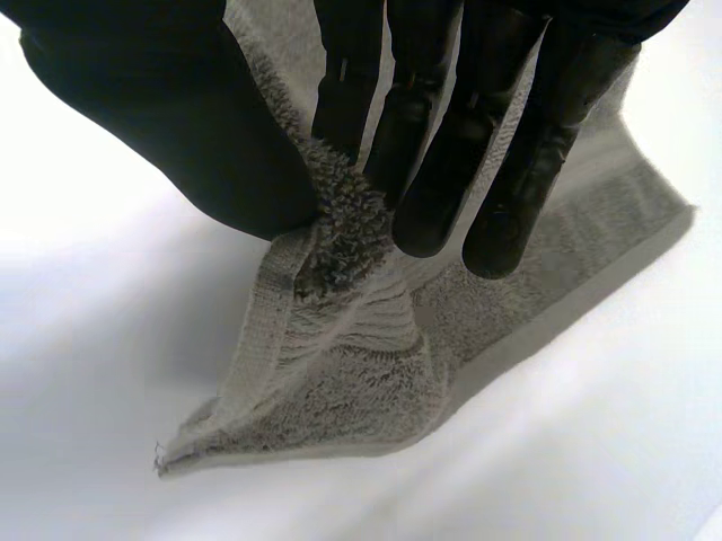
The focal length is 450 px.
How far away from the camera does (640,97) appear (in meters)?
0.42

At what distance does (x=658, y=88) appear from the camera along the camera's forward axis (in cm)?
43.6

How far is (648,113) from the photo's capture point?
0.42 m

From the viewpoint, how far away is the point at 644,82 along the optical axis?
0.43 m

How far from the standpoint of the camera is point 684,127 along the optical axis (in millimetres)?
432

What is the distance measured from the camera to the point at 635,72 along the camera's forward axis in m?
0.43

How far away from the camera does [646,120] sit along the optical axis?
16.35 inches

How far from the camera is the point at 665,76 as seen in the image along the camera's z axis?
0.45 meters
